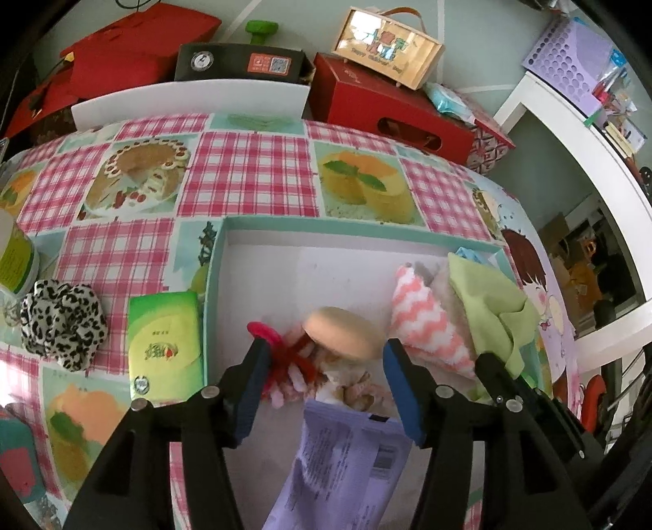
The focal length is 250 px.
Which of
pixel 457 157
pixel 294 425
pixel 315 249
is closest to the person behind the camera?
pixel 294 425

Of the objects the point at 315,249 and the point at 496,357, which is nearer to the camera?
the point at 496,357

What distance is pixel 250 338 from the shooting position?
151mm

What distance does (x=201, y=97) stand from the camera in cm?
24.7

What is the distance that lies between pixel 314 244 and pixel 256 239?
0.045 metres

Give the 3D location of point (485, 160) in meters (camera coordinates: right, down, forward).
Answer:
(0.442, -0.329, 0.526)

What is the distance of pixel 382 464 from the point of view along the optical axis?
9.8 cm

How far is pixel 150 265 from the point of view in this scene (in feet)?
0.502

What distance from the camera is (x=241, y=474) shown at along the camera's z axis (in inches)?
4.34

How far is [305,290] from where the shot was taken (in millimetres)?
177

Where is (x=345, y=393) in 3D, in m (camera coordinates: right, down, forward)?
(0.012, 0.063, 0.129)

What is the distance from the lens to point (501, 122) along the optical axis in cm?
49.1

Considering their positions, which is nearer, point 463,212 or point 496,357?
point 496,357

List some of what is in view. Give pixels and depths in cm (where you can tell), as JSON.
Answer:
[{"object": "tan egg-shaped sponge", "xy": [344, 334], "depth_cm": 12.3}, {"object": "pink zigzag cloth", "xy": [424, 326], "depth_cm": 15.3}, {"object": "white bottle", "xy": [14, 261]}, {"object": "teal-rimmed white tray", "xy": [285, 222], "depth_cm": 16.8}, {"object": "leopard scrunchie", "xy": [63, 324]}, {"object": "light green cloth", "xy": [489, 302], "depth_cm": 16.1}]

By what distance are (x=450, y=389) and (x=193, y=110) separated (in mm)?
406

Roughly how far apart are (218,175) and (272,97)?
0.177 metres

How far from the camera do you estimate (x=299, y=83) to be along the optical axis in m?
0.279

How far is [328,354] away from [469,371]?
0.333ft
